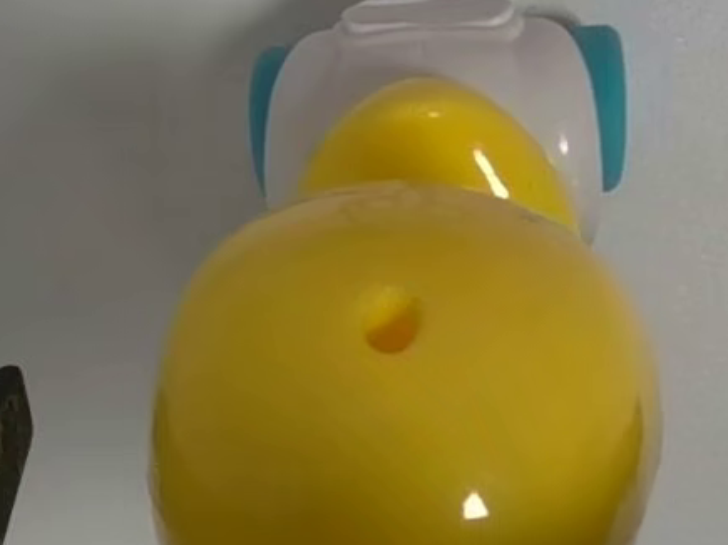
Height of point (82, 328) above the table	0.0 cm
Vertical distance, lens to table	19.1 cm
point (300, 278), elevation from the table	10.9 cm
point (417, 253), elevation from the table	10.7 cm
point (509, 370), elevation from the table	11.4 cm
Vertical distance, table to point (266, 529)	12.1 cm
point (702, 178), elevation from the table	0.0 cm
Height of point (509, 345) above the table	11.2 cm
